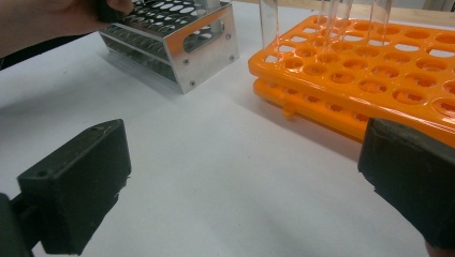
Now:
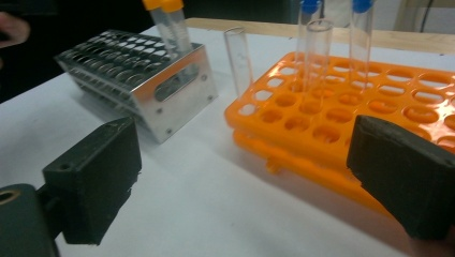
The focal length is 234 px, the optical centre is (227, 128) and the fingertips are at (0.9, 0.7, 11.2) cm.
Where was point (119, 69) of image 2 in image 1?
[151, 21]
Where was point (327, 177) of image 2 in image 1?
[339, 118]
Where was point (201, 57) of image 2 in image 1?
[228, 15]
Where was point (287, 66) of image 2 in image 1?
[309, 26]
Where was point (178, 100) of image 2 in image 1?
[203, 54]
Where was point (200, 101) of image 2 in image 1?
[222, 59]
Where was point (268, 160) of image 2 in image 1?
[285, 106]
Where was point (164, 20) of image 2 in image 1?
out of view
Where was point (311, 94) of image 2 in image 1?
[330, 48]
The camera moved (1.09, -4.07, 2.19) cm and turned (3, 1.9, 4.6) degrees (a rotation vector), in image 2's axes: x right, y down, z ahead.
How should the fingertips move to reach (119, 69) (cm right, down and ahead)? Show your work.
Same point in image 1: (151, 21)
Lens distortion: small
With the camera's turn undone = (151, 21) rotated by (-3, -1.9, -4.6) degrees = (136, 41)
Shift in y = 41 - 69 = -28 px
Pixels from centre = 41 - 128 = -87 px
Depth = (focal length · move down - pixels from centre · move ahead) / shift = (234 · (-4.07) - (-87) · 2.19) / (-28) = (-952.38 - (-190.53)) / (-28) = -761.85 / (-28) = 27.2 cm
Right of the camera = (x - centre x) · depth / focal length = (119 - 227) · 27.2 / 234 = -12.6 cm
Down from the camera = (y - centre y) · depth / focal length = (69 - 128) · 27.2 / 234 = -6.9 cm
Offset = (right, down, depth) - fingertips = (-12.6, -6.9, 27.2) - (0.9, 0.7, 11.2) = (-13.5, -7.6, 16.0) cm
Would the fingertips close on that exact spot? no
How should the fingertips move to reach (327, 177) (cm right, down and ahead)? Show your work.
Same point in image 1: (339, 118)
Lens distortion: small
With the camera's turn undone = (339, 118) rotated by (-3, -1.9, -4.6) degrees = (329, 122)
Shift in y = 122 - 177 = -55 px
Pixels from centre = 122 - 128 = -6 px
Depth = (focal length · move down - pixels from centre · move ahead) / shift = (234 · (-4.07) - (-6) · 2.19) / (-55) = (-952.38 - (-13.14)) / (-55) = -939.24 / (-55) = 17.1 cm
Right of the camera = (x - centre x) · depth / focal length = (327 - 227) · 17.1 / 234 = 7.3 cm
Down from the camera = (y - centre y) · depth / focal length = (177 - 128) · 17.1 / 234 = 3.6 cm
Offset = (right, down, depth) - fingertips = (7.3, 3.6, 17.1) - (0.9, 0.7, 11.2) = (6.4, 2.9, 5.9) cm
Would the fingertips close on that exact spot? no
